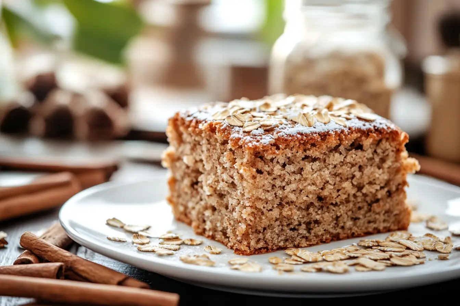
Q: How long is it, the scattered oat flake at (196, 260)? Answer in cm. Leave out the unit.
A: 1.2
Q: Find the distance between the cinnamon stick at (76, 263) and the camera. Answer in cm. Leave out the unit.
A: 25.9
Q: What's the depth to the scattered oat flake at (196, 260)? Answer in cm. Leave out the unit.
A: 25.9
